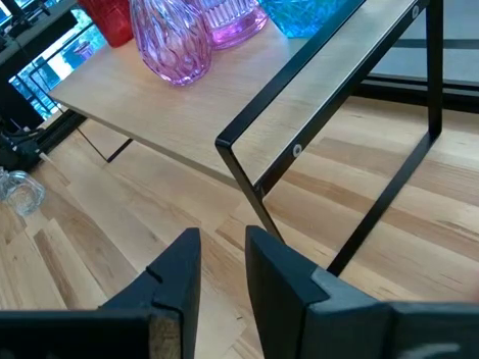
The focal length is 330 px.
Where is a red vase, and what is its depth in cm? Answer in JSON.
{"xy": [117, 36], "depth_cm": 44.4}
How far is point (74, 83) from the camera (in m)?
0.44
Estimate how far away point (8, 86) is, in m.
0.98
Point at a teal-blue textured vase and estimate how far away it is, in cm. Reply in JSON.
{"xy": [299, 16], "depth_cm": 22.8}
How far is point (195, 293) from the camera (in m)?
0.08
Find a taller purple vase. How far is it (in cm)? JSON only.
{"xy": [170, 29], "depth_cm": 24.6}
